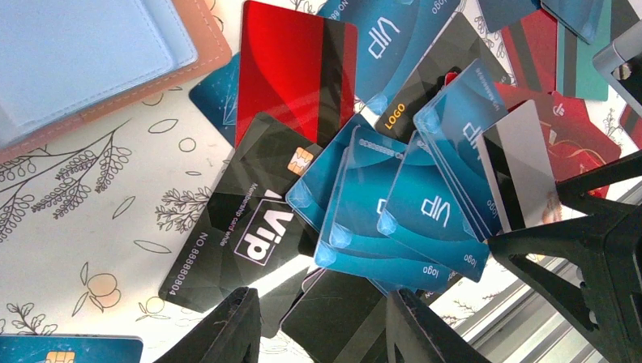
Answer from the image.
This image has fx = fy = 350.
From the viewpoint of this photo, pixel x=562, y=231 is 146 mm away.
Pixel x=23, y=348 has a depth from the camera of 120 mm.
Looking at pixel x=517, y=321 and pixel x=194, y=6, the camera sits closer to pixel x=194, y=6.
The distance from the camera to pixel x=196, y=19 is 133 mm.
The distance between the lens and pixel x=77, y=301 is 126 mm.
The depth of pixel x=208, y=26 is 135 mm.
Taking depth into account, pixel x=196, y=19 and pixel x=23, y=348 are 133 mm apart.
